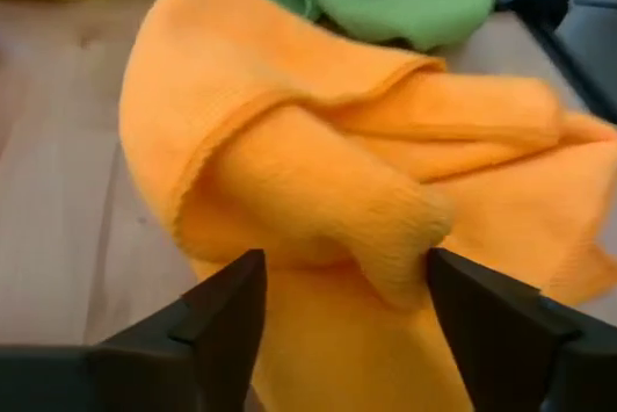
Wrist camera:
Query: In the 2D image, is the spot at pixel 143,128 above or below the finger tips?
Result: above
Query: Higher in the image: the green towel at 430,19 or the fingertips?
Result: the green towel at 430,19
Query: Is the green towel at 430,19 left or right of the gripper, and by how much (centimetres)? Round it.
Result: right by 5 cm
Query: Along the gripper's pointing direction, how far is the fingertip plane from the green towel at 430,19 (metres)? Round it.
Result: 0.12 m
